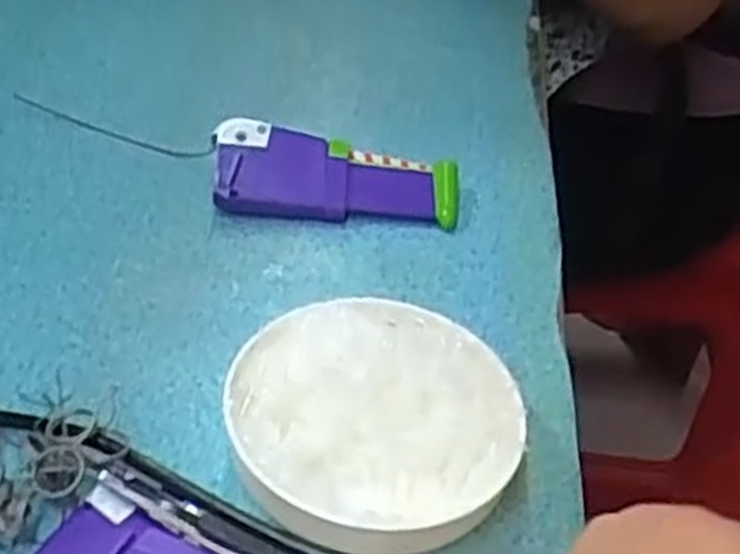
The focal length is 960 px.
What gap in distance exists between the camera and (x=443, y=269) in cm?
44.3

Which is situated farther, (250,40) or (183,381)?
(250,40)

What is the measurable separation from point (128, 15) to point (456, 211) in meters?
0.247

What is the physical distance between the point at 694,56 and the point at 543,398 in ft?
1.336

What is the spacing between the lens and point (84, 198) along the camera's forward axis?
0.457 metres

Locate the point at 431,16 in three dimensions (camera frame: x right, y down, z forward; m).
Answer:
(0.037, -0.159, 0.595)

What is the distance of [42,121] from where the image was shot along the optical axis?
0.497 meters

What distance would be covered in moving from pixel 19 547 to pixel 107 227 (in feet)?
0.562

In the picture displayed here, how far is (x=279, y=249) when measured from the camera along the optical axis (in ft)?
1.445

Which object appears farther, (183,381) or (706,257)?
(706,257)

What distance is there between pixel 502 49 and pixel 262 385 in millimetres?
316

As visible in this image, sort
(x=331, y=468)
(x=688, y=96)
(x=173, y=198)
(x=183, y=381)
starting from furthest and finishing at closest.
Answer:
(x=688, y=96)
(x=173, y=198)
(x=183, y=381)
(x=331, y=468)

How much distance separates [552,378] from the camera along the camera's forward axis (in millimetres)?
401

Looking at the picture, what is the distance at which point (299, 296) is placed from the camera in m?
0.422

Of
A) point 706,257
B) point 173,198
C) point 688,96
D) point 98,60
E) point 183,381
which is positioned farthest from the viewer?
point 706,257

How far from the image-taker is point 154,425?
364mm

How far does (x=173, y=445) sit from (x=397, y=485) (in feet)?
0.284

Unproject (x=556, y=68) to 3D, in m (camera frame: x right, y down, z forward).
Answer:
(0.134, -0.150, 0.703)

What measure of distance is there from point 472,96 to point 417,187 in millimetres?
105

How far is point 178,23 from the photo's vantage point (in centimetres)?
58.4

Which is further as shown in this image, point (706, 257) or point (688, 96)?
point (706, 257)

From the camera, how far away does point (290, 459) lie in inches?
13.27

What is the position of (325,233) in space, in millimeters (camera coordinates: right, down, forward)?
(-21, -20, 450)
